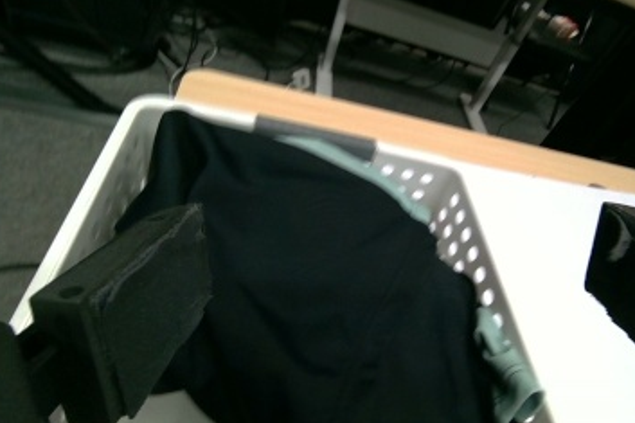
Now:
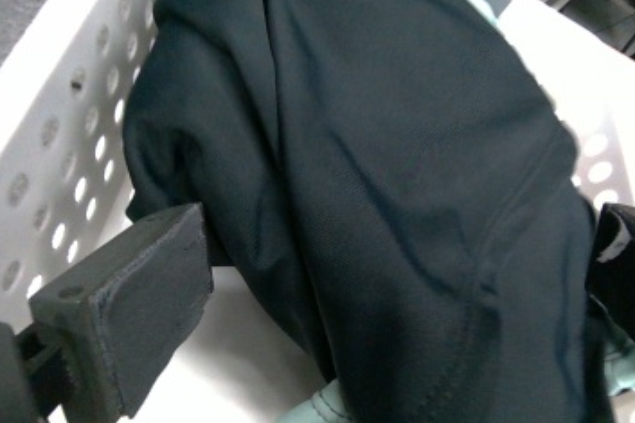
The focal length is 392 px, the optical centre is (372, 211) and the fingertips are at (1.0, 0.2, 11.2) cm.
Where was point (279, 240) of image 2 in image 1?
[208, 362]
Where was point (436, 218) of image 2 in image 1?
[325, 323]
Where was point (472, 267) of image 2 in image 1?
[353, 353]
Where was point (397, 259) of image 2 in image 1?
[288, 364]
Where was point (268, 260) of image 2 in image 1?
[203, 376]
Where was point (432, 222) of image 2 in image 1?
[322, 326]
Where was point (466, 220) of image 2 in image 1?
[350, 319]
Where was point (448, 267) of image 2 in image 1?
[333, 357]
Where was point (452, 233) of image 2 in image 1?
[336, 331]
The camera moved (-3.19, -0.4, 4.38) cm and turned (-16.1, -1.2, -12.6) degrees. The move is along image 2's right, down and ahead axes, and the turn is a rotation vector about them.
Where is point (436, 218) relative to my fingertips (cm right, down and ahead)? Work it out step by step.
Same point in image 1: (325, 323)
Lens distortion: small
With the camera's turn undone = (325, 323) rotated by (16.1, 1.2, 12.6) degrees = (324, 199)
Parallax in x = 324 - 436 = -112 px
Pixels from centre = 324 - 372 = -48 px
Depth = (focal length · move right - pixels from centre · move ahead) / parallax = (392 · (-3.19) - (-48) · 4.38) / (-112) = (-1250.48 - (-210.24)) / (-112) = -1040.24 / (-112) = 9.3 cm
Right of the camera = (x - centre x) · depth / focal length = (436 - 372) · 9.3 / 392 = 1.5 cm
Down from the camera = (y - centre y) · depth / focal length = (218 - 211) · 9.3 / 392 = 0.2 cm
From the fingertips = (right, down, depth) - fingertips = (1.5, 0.2, 9.3) - (1.0, 0.2, 11.2) = (0.5, 0.0, -1.9) cm
Would closing now pinch that exact spot? yes
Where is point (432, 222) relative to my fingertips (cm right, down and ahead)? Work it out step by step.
Same point in image 1: (322, 326)
Lens distortion: small
With the camera's turn undone = (322, 326) rotated by (16.1, 1.2, 12.6) degrees = (321, 201)
Parallax in x = 321 - 432 = -111 px
Pixels from centre = 321 - 372 = -51 px
Depth = (focal length · move right - pixels from centre · move ahead) / parallax = (392 · (-3.19) - (-51) · 4.38) / (-111) = (-1250.48 - (-223.38)) / (-111) = -1027.1 / (-111) = 9.3 cm
Right of the camera = (x - centre x) · depth / focal length = (432 - 372) · 9.3 / 392 = 1.4 cm
Down from the camera = (y - centre y) · depth / focal length = (222 - 211) · 9.3 / 392 = 0.3 cm
From the fingertips = (right, down, depth) - fingertips = (1.4, 0.3, 9.3) - (1.0, 0.2, 11.2) = (0.4, 0.1, -1.9) cm
Would closing now pinch that exact spot? yes
